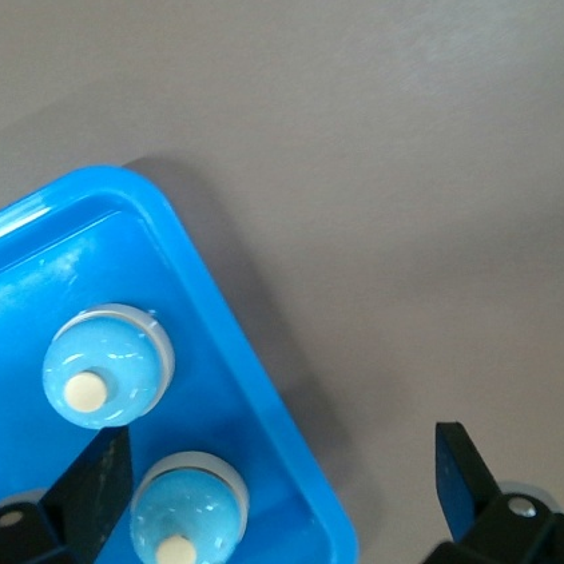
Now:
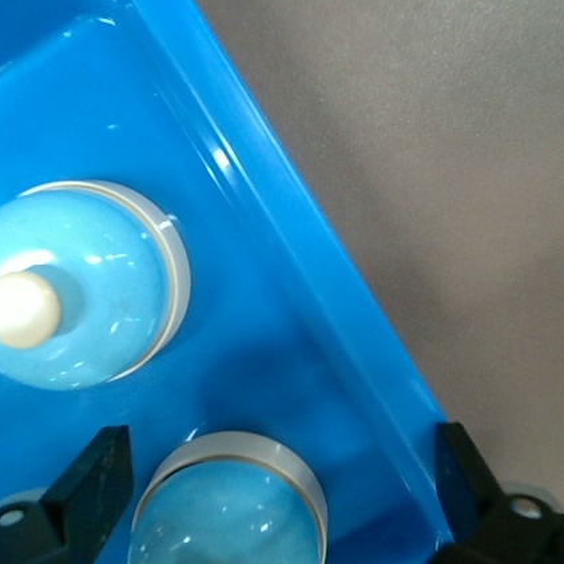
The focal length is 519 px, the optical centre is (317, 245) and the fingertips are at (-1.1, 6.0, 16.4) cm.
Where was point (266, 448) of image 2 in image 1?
[215, 463]
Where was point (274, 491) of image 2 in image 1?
[218, 490]
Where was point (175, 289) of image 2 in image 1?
[166, 368]
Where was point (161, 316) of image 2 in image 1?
[158, 385]
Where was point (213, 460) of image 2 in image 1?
[184, 469]
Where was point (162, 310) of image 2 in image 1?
[159, 382]
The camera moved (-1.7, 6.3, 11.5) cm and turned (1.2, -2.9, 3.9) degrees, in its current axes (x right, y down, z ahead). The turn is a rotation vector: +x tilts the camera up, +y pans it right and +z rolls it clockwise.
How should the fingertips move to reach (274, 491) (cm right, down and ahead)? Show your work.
In image 1: (218, 490)
Lens distortion: small, but the point shifts too little to triangulate reliably
Depth ~ 15.3 cm
Right of the camera = (x - centre x) * depth / focal length = (274 - 317) * 15.3 / 519 = -1.3 cm
Down from the camera = (y - centre y) * depth / focal length = (491 - 245) * 15.3 / 519 = 7.3 cm
Offset = (right, down, depth) - fingertips = (-1.3, 7.3, 15.3) - (-1.1, 6.0, 16.4) = (-0.2, 1.3, -1.1) cm
If I closed now, would that point be between the fingertips? maybe
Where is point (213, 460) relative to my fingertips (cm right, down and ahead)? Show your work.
In image 1: (184, 469)
Lens distortion: small, but the point shifts too little to triangulate reliably
Depth ~ 15.9 cm
Right of the camera = (x - centre x) * depth / focal length = (213 - 317) * 15.9 / 519 = -3.2 cm
Down from the camera = (y - centre y) * depth / focal length = (460 - 245) * 15.9 / 519 = 6.6 cm
Offset = (right, down, depth) - fingertips = (-3.2, 6.6, 15.9) - (-1.1, 6.0, 16.4) = (-2.1, 0.6, -0.5) cm
If I closed now, would that point be between the fingertips? maybe
